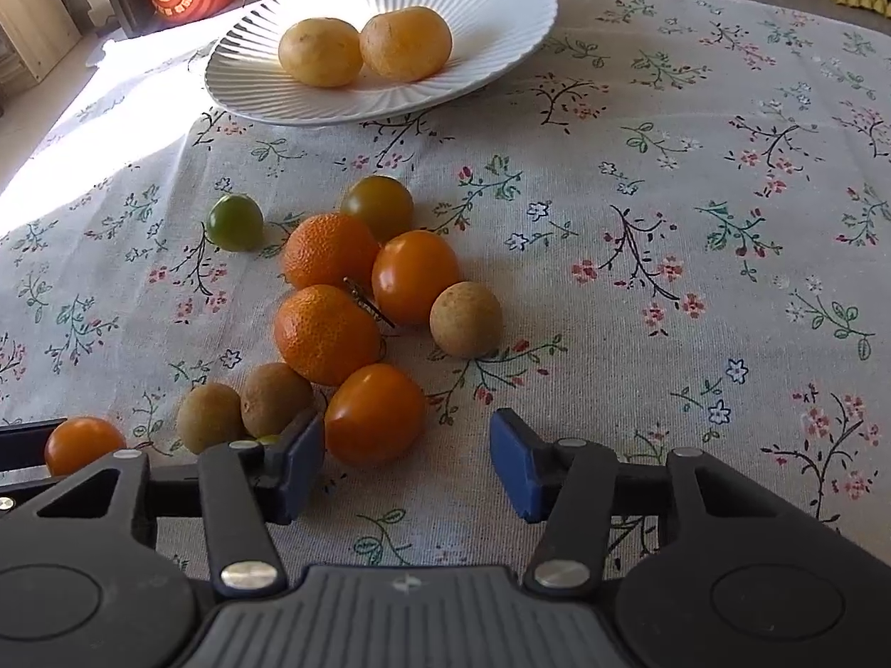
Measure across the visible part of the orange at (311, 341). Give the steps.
Real size ≈ 3.2 cm
Edges: (283, 360), (362, 310)
Size in the image = √((362 − 283)² + (360 − 310)²) = 93 px
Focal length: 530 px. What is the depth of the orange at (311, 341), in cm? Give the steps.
Depth = focal length × real size / size in the image = 530 × 3.2 / 93 = 18.2 cm
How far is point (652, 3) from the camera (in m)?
0.303
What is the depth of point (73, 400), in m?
0.211
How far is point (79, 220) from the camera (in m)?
0.282
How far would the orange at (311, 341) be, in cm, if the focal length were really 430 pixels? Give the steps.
Depth = focal length × real size / size in the image = 430 × 3.2 / 93 = 14.8 cm
